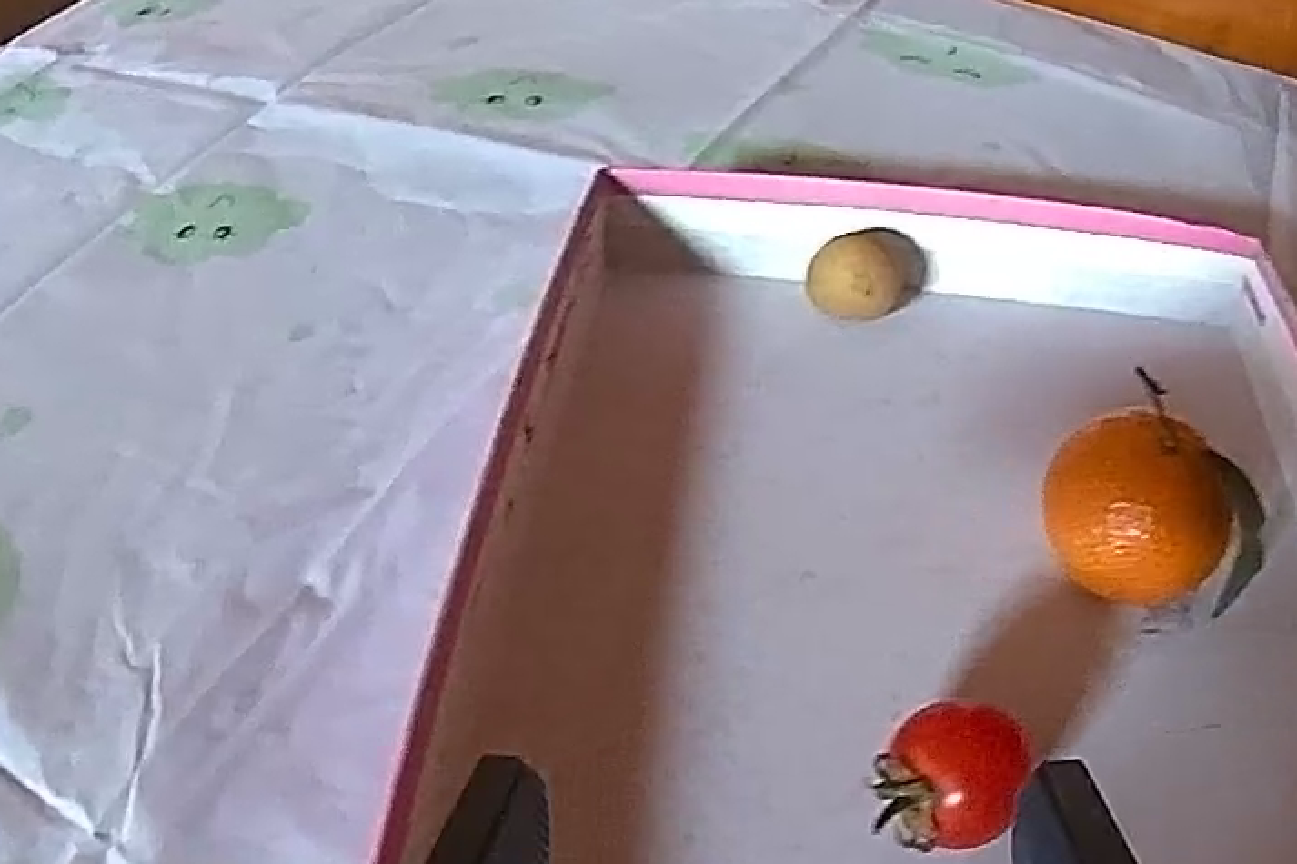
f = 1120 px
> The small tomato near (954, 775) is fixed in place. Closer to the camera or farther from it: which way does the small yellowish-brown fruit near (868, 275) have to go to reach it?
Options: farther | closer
closer
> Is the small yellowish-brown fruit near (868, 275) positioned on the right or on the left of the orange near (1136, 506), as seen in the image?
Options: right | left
left
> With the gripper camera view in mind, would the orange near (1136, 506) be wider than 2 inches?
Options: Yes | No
No
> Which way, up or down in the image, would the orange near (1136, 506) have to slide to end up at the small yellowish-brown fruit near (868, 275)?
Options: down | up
up
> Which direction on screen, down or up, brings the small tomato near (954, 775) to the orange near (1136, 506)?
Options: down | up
up
